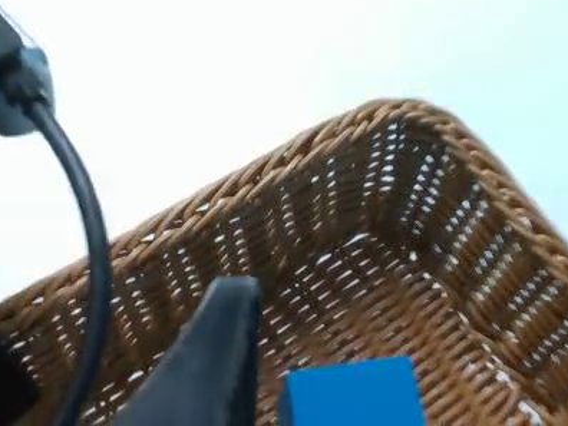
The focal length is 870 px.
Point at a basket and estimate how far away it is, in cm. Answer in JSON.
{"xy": [469, 213], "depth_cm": 46.3}
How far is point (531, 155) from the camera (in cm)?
60.7
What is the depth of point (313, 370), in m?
0.32
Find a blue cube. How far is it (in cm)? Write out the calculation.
Location: (353, 399)
Edge pixels: (284, 390), (418, 390)
Size in the image = 418 - 284 = 134 px
Actual size: about 4.9 cm
Depth = focal length * actual size / size in the image = 870 * 4.9 / 134 = 31.8 cm
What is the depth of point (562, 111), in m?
0.63
